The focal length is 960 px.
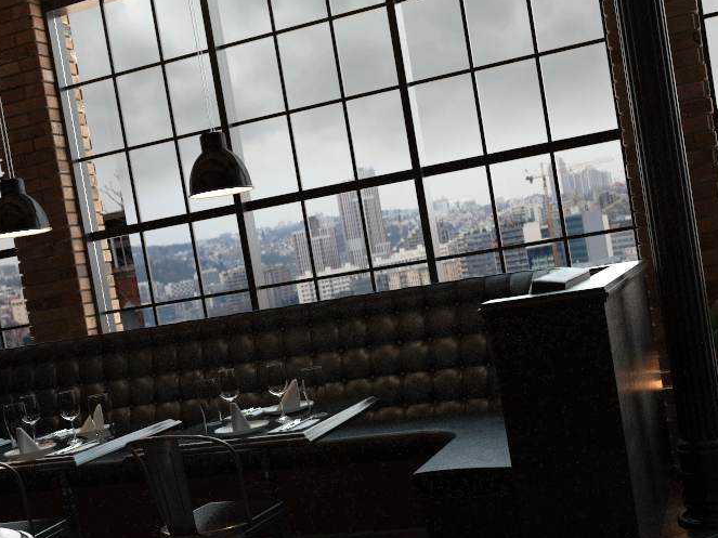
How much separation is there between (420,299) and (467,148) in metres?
1.04

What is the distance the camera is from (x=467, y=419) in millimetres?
4839

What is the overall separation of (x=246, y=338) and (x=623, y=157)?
2416mm

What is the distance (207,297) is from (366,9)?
2.13 metres

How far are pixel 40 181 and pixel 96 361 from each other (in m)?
1.39

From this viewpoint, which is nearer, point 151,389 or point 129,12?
point 151,389

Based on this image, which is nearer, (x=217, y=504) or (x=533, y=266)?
(x=217, y=504)

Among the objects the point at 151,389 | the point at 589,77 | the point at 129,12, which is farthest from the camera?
the point at 129,12

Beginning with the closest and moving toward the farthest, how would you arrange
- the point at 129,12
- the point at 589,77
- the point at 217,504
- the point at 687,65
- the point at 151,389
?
1. the point at 217,504
2. the point at 687,65
3. the point at 589,77
4. the point at 151,389
5. the point at 129,12

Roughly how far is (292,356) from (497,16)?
232 cm

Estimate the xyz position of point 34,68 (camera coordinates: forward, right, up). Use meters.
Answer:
(6.61, -2.19, 1.35)

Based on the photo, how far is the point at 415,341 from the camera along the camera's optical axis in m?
5.33

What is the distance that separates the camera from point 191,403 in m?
5.81

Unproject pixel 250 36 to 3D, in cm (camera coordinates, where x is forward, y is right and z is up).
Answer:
(624, -69, 149)

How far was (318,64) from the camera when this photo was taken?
6.09 meters

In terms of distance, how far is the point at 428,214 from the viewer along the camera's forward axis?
5816 millimetres

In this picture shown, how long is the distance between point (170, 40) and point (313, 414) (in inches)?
131

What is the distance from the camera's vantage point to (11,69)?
6667 millimetres

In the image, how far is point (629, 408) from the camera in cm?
368

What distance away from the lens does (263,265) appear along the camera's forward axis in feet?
20.7

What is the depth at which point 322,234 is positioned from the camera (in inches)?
242

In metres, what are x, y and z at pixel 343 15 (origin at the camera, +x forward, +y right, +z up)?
(6.00, -0.09, 1.56)

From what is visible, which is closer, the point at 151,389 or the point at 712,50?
the point at 712,50
